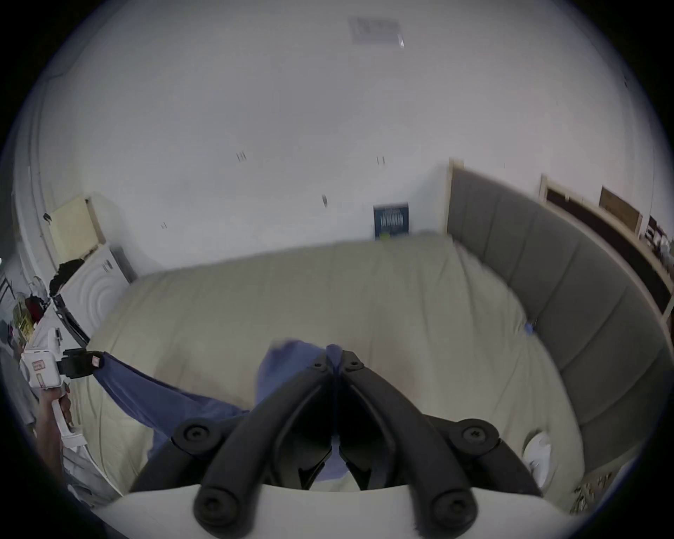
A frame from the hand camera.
Input: The surface at (246, 364) — depth?
A: 450 millimeters
B: 786 millimeters
Output: A
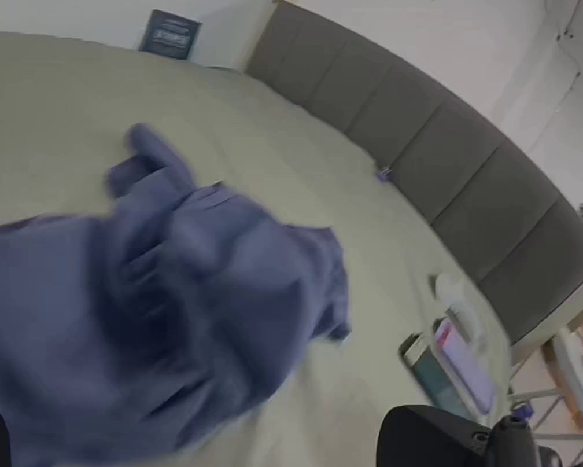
Input: The surface at (375, 347) — depth?
A: 711 millimeters
B: 353 millimeters
C: 87 millimeters
D: 175 millimeters
Output: B
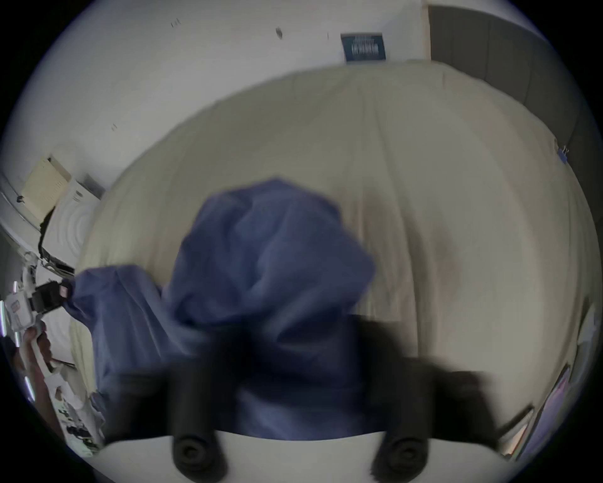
Input: The surface at (176, 200) — depth?
A: 328 millimeters
B: 224 millimeters
C: 153 millimeters
Output: B
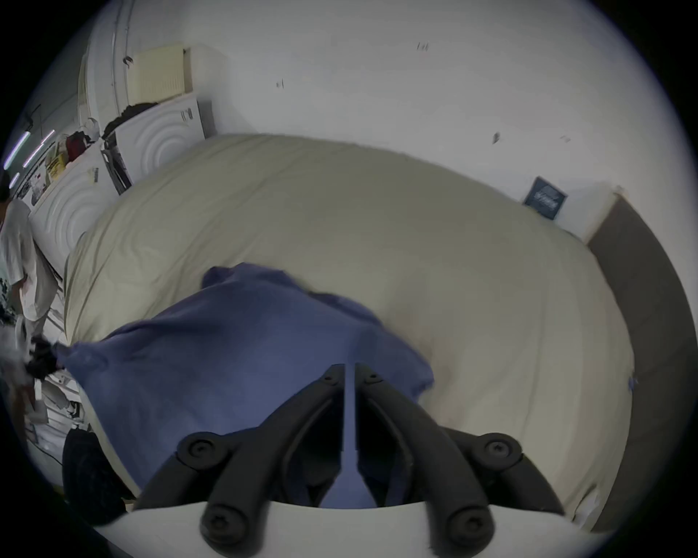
Input: The surface at (328, 332) — depth?
A: 224 millimeters
B: 145 millimeters
Output: A
